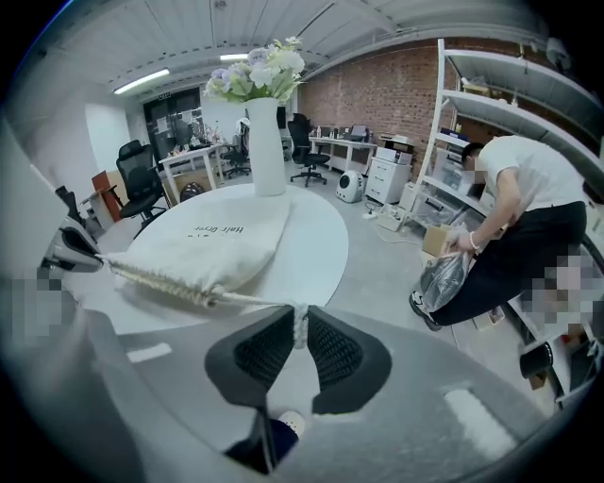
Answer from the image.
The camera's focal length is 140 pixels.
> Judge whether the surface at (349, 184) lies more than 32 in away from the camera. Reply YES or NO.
YES.
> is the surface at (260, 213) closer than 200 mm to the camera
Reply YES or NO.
NO.
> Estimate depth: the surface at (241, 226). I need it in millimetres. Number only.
248
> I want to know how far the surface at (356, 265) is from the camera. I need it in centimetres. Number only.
104.4
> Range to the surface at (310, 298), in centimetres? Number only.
15.2
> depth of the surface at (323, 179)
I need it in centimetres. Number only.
245.8
